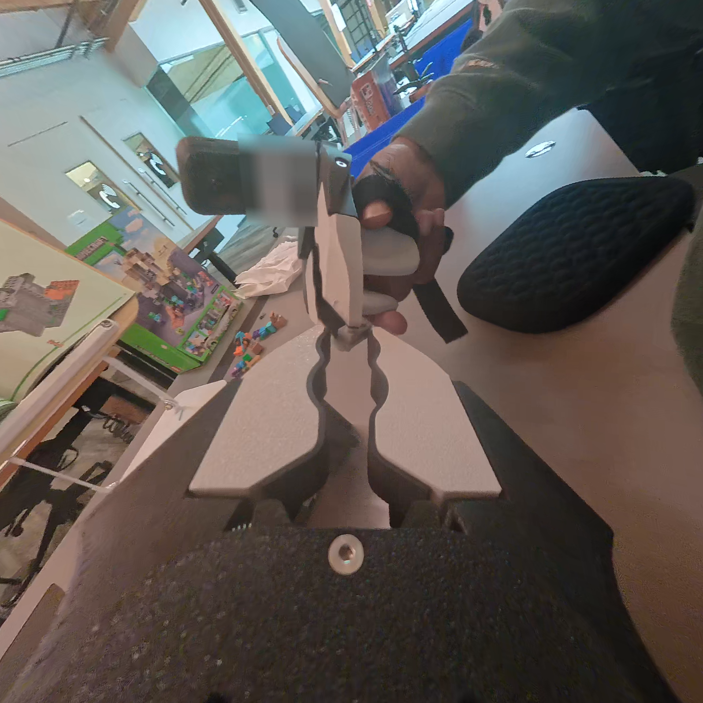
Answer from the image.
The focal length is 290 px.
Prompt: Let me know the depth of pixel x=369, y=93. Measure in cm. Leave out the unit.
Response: 82.9

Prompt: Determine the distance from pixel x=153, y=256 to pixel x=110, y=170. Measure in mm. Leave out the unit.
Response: 5469

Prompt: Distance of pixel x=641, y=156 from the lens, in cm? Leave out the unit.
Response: 62.1

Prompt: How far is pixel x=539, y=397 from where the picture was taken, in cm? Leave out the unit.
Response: 20.8

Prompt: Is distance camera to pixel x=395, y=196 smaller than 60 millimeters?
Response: No.

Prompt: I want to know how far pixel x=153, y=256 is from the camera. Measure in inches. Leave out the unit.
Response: 21.9

